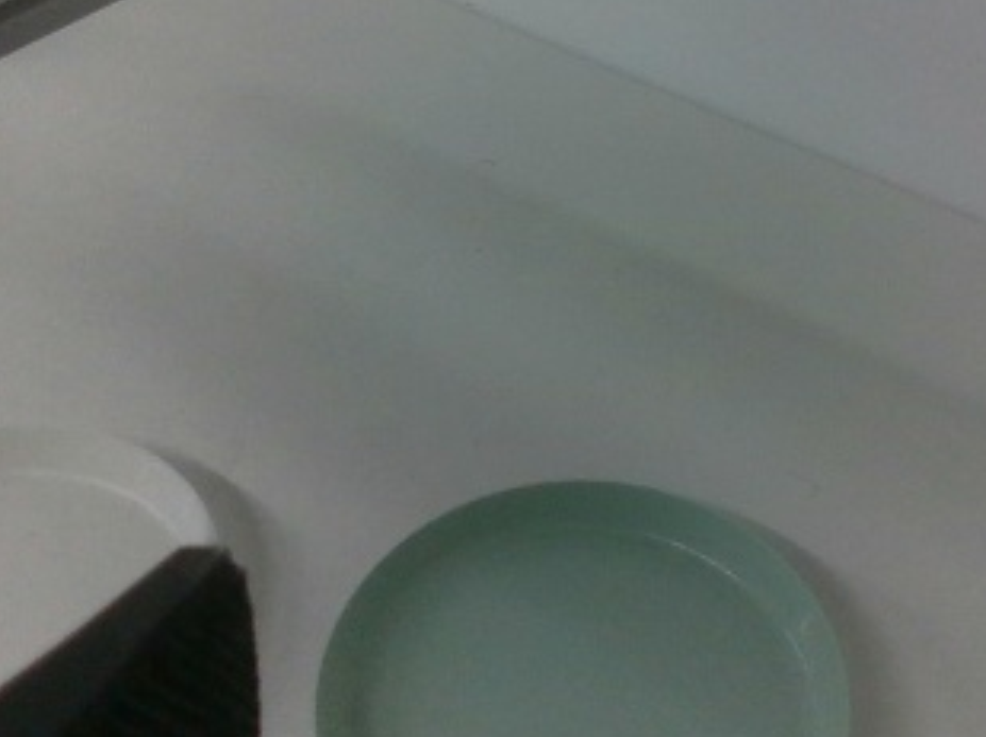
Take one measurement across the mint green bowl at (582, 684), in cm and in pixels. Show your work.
Actual size ≈ 18.5 cm
Opposite edges: (327, 657), (840, 657)
Size in pixels = 840 - 327 = 513 px
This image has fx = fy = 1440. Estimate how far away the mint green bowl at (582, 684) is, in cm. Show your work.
Distance from the camera = focal length * actual size / size in pixels = 1440 * 18.5 / 513 = 51.9 cm
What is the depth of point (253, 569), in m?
0.562
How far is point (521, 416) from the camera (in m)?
0.624
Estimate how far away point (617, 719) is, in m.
0.514
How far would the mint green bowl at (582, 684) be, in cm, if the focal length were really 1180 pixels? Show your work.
Distance from the camera = focal length * actual size / size in pixels = 1180 * 18.5 / 513 = 42.6 cm
